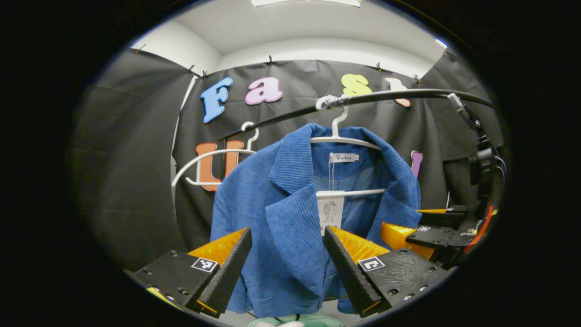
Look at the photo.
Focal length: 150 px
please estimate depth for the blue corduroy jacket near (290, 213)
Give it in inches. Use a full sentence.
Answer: The blue corduroy jacket near (290, 213) lies at roughly 7.0 inches from the camera.
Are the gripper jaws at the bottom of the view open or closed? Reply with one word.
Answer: Open
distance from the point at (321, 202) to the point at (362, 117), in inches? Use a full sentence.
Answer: The distance of the point at (321, 202) from the point at (362, 117) is about 24.1 inches.
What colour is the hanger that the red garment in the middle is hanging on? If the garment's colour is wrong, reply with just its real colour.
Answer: Blue
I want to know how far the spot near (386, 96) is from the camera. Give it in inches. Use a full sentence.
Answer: Seen from the camera, the spot near (386, 96) lies at a depth of 6.4 inches.
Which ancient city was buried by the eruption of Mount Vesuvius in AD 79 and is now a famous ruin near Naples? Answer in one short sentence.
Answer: The city of Pompeii was buried by that eruption.
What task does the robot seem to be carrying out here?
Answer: It seems to be handling a garment on a hanger at a clothes rail.
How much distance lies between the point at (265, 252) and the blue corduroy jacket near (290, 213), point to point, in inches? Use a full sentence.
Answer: The actual distance between the point at (265, 252) and the blue corduroy jacket near (290, 213) is close to 3.4 inches.
